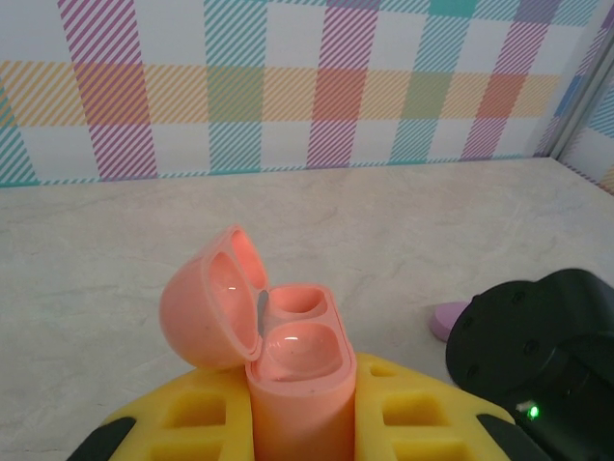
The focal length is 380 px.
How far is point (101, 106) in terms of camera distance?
0.54m

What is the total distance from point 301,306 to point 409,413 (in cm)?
4.8

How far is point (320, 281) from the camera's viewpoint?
0.46 m

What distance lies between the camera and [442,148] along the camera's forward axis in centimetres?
78.7

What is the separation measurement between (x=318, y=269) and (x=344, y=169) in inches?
10.80

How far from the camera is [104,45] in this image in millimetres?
496

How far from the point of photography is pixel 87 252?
453 mm

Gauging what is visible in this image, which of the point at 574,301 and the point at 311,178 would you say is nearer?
the point at 574,301

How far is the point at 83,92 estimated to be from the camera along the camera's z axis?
521 mm

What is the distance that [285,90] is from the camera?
2.002 ft

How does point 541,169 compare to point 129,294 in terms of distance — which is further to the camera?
point 541,169

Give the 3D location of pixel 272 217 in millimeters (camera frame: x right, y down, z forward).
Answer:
(-50, -18, 553)

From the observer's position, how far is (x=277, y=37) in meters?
0.56

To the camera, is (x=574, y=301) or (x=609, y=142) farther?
(x=609, y=142)

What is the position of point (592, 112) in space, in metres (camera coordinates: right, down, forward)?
(0.608, -0.251, 0.808)

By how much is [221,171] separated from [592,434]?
0.61 metres

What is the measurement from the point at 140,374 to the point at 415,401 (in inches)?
13.35
